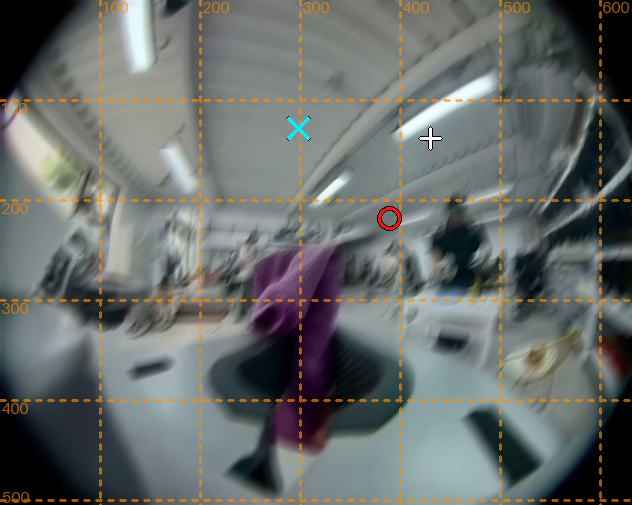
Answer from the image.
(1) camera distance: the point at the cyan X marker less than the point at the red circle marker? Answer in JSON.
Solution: {"result": true}
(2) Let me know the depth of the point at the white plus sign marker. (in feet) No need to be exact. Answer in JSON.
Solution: {"result_ft": 5}
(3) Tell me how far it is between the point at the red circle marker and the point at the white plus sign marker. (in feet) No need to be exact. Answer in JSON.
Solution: {"result_ft": 12}
